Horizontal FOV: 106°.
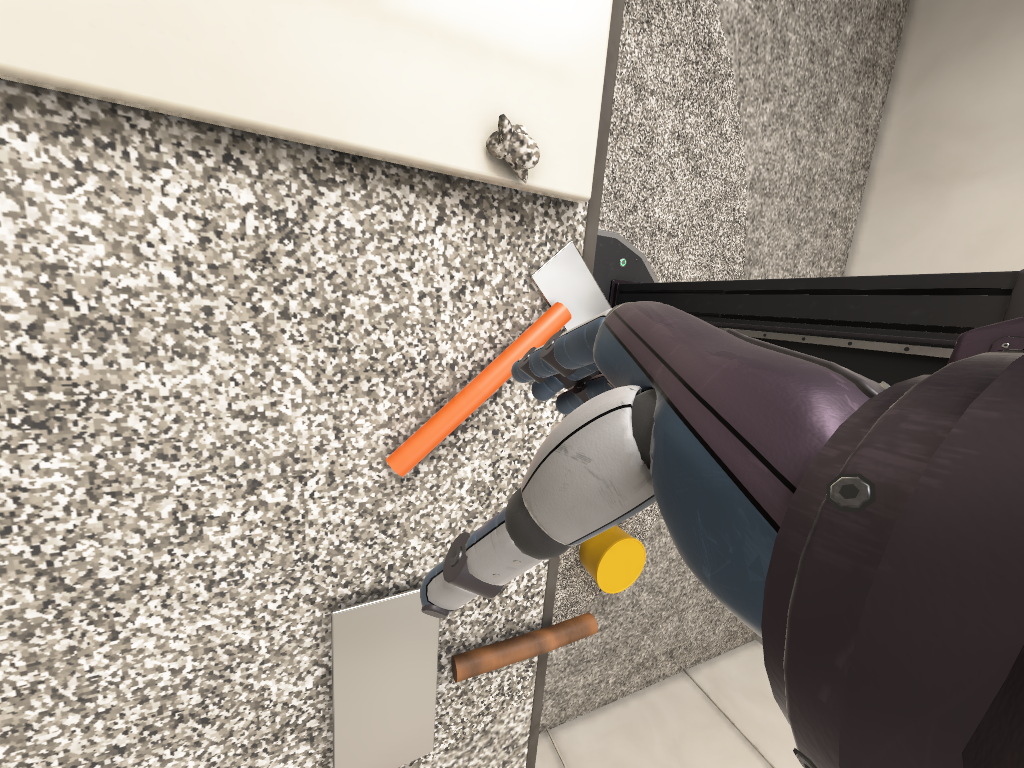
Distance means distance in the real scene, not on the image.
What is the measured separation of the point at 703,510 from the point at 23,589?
0.39 meters

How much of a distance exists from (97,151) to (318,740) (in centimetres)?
45.9

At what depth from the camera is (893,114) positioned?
5.377 ft

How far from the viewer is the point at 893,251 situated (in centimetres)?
164.3

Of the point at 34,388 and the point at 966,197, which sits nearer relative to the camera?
the point at 34,388

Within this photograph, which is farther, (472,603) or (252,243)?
(472,603)

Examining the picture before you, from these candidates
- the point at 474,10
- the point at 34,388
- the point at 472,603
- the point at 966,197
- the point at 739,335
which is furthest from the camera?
the point at 966,197

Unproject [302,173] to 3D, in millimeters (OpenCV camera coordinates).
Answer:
(-134, -135, 246)

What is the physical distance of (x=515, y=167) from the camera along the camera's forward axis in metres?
0.27

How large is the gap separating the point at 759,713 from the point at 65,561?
99.79 inches

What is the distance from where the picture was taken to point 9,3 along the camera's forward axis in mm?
176

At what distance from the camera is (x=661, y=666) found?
73.96 inches

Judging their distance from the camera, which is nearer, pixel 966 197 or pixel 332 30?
pixel 332 30

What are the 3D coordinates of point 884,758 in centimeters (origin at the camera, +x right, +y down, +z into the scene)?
(2.8, 2.8, 2.9)

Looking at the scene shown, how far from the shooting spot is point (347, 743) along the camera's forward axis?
0.33m

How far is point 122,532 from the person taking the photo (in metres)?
0.25

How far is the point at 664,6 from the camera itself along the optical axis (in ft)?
3.79

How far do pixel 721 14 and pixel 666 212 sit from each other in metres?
0.63

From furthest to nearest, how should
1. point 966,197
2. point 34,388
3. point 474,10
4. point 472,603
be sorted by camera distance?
point 966,197
point 472,603
point 474,10
point 34,388

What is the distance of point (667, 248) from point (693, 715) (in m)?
2.04

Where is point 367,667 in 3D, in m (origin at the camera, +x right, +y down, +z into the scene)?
(-0.123, 0.241, 0.327)

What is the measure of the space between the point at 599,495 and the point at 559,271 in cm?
28.1

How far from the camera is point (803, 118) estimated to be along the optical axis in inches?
58.49
